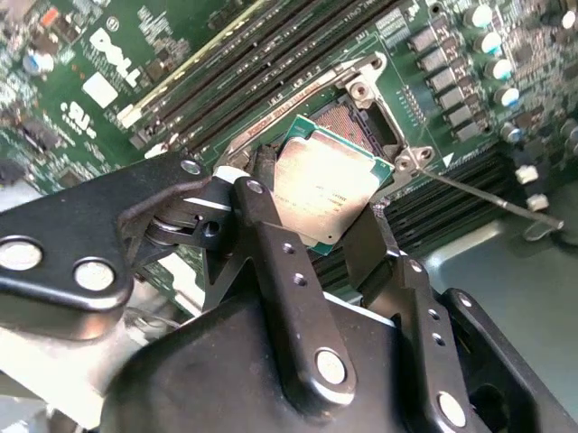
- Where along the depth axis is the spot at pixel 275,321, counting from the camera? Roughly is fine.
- 3 in
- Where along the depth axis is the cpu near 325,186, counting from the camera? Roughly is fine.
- 6 in
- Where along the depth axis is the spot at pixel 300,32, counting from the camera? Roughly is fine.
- 6 in
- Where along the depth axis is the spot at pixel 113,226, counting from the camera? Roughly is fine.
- 3 in
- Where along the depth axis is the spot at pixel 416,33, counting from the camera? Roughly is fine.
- 6 in
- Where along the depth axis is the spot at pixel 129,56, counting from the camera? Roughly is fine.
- 6 in
